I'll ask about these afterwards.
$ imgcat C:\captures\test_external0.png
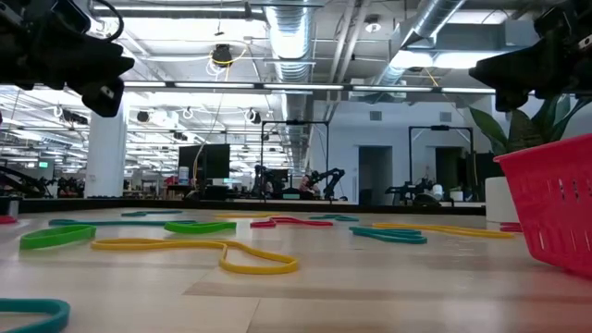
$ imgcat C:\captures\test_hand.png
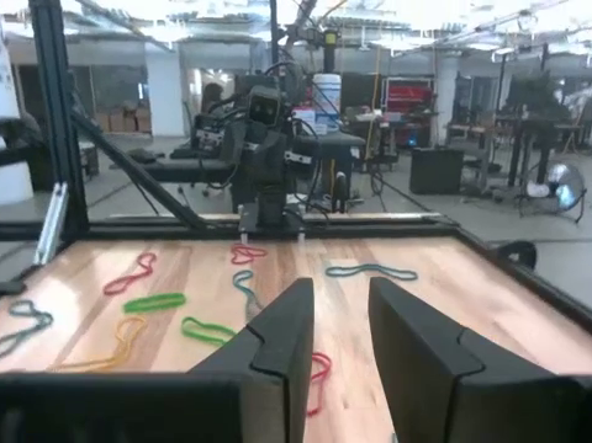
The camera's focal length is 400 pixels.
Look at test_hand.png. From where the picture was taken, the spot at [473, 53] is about 4.61 metres away.
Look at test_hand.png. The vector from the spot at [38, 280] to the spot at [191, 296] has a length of 0.24 metres.
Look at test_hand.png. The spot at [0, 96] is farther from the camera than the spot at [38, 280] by 2.91 metres.
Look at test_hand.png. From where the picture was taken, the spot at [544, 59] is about 4.50 metres away.
